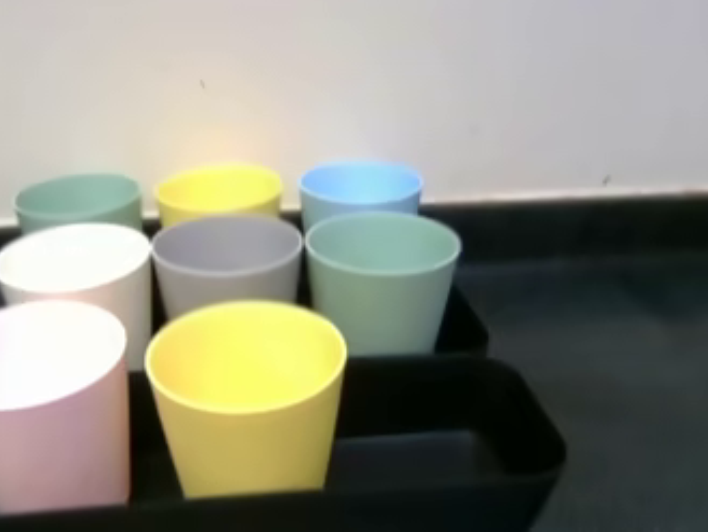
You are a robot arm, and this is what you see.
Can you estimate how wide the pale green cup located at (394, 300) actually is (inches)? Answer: roughly 2.6 inches
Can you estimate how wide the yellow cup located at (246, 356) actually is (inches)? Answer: roughly 2.5 inches
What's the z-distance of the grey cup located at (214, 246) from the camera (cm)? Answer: roughly 38.1 centimetres
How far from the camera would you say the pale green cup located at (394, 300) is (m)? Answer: roughly 0.324 metres
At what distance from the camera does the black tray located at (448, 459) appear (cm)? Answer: roughly 33.1 centimetres
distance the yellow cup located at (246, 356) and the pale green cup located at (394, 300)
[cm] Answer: roughly 7.7 centimetres
